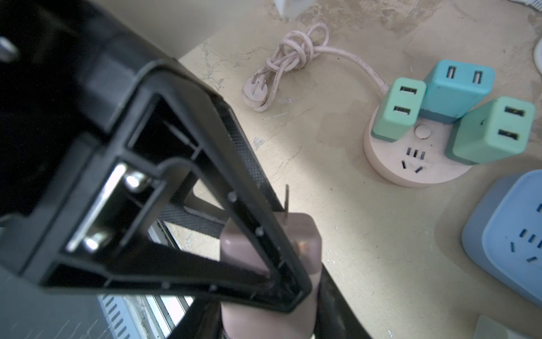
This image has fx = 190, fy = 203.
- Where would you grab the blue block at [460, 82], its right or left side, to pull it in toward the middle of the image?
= left
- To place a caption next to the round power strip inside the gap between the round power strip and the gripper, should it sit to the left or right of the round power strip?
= left
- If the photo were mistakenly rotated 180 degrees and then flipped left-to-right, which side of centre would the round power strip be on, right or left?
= right
